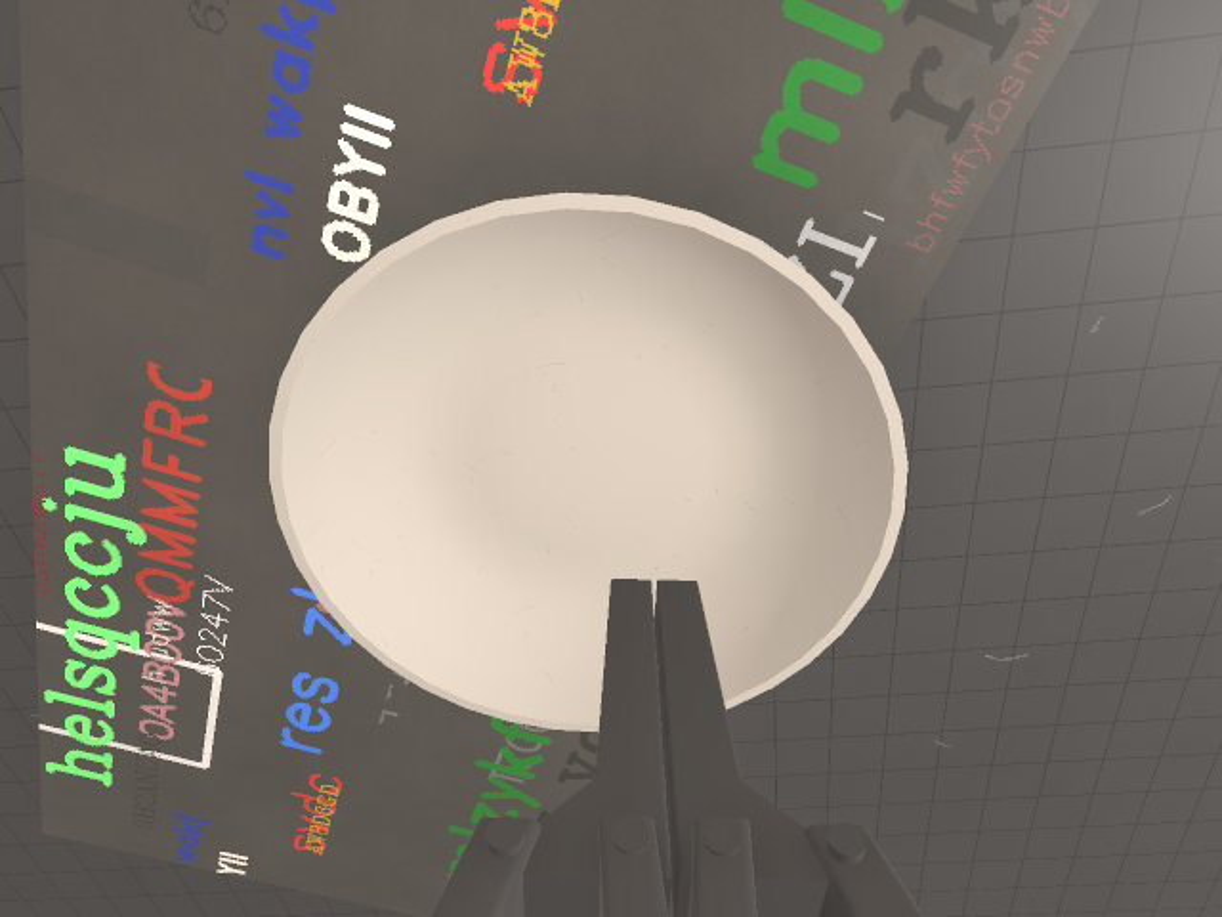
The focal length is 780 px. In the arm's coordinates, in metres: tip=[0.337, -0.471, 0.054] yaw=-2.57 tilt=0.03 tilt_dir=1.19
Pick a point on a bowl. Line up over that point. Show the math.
Bowl: pixel (583, 449)
Spot straight below the gripper: (648, 430)
Offset right in the image ≈ -0.017 m
Offset up in the image ≈ -0.007 m
Image right, in the arm's axes = (cos(yaw), sin(yaw)) = (cos(-2.57), sin(-2.57)) = (-0.841, -0.541)
Image up, in the arm's axes = (-sin(yaw), cos(yaw)) = (0.541, -0.841)
Move = offset right × image right + offset up × image up = -0.017 × (-0.841, -0.541) + (-0.007) × (0.541, -0.841) = (0.011, 0.015) m
Target = tip + move = (0.337, -0.471) + (0.011, 0.015) = (0.348, -0.456) m
Distance to move = √(0.011² + 0.015²) = 0.019 m
Lined up before moving (within 0.02 m)? 0.019 < 0.02, so yes
